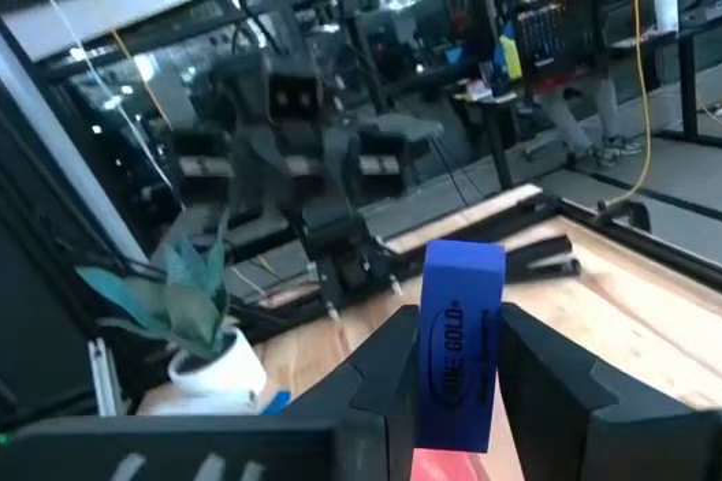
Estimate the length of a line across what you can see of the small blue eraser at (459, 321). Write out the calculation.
Real size ≈ 4.7 cm
Opposite edges: (449, 448), (466, 243)
Size in the image = √((466 - 449)² + (448 - 243)²) = 206 px
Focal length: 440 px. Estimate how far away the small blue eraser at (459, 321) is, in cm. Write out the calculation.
Depth = focal length × real size / size in the image = 440 × 4.7 / 206 = 10.0 cm
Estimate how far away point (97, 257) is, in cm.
57.0
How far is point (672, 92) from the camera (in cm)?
371.0
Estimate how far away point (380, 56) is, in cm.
335.9
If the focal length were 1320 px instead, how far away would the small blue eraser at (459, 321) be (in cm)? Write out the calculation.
Depth = focal length × real size / size in the image = 1320 × 4.7 / 206 = 30.1 cm
